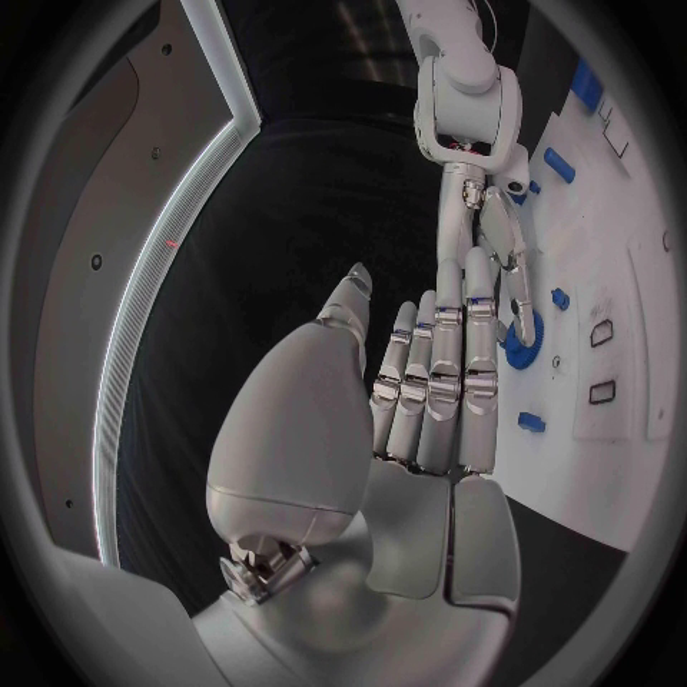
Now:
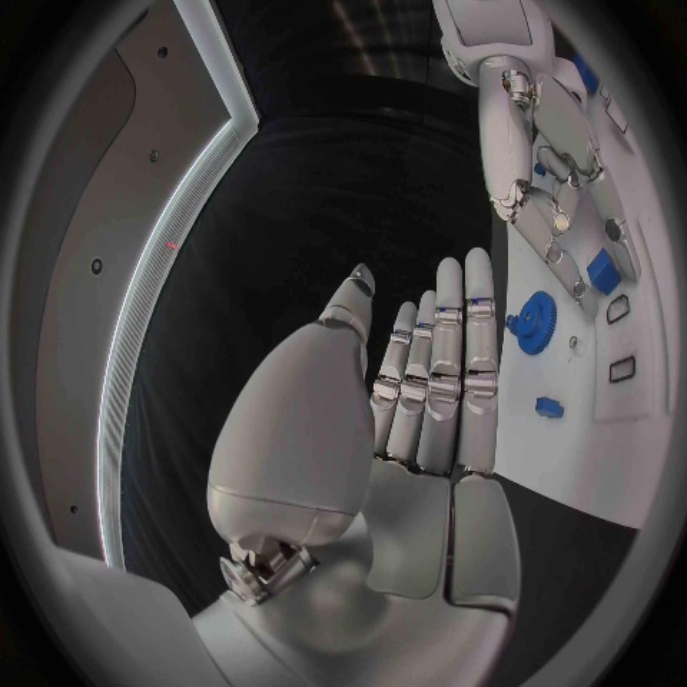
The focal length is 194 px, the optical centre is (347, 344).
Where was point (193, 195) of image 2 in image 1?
[194, 193]
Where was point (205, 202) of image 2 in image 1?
[205, 200]
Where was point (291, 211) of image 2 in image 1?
[290, 212]
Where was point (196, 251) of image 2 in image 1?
[196, 249]
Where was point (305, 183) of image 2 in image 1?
[305, 185]
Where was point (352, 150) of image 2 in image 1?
[352, 153]
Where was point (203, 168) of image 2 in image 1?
[204, 166]
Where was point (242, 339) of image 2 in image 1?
[240, 339]
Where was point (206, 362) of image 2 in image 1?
[205, 361]
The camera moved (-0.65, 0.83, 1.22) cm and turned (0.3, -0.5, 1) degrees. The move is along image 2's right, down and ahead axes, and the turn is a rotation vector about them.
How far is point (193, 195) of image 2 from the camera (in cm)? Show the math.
Same point in image 1: (194, 193)
Lens distortion: too large to triangulate
Estimated depth ≈ 85.3 cm
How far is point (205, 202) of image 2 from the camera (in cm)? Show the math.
Same point in image 1: (205, 200)
Lens distortion: too large to triangulate
Estimated depth ≈ 91.9 cm
